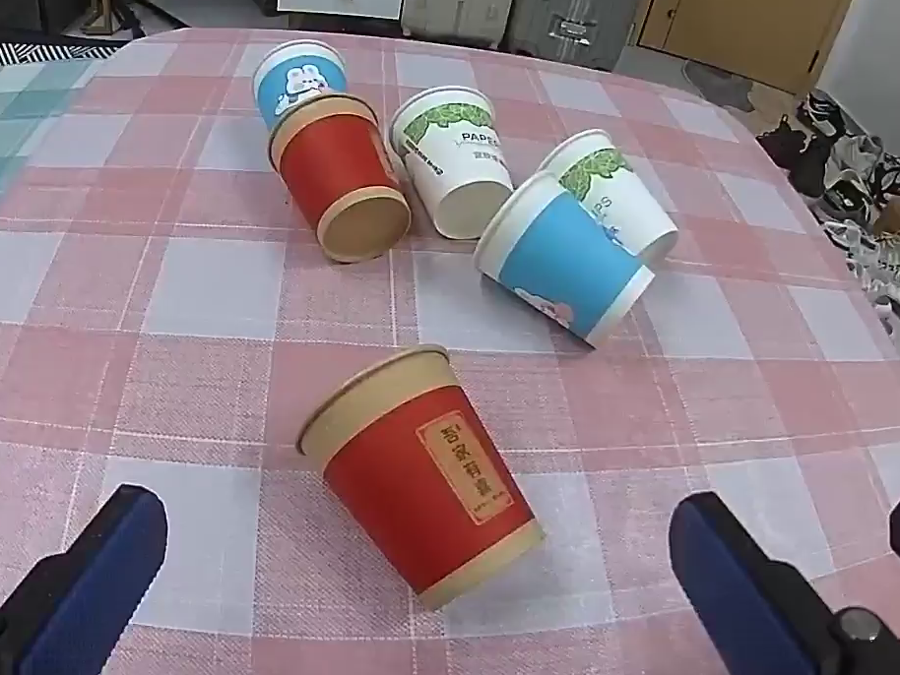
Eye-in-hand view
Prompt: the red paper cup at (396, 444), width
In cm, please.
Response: 5.8 centimeters

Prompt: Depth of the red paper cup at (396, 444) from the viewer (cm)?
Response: 20.8 centimeters

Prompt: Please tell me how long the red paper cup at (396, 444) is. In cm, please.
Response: 8.5 centimeters

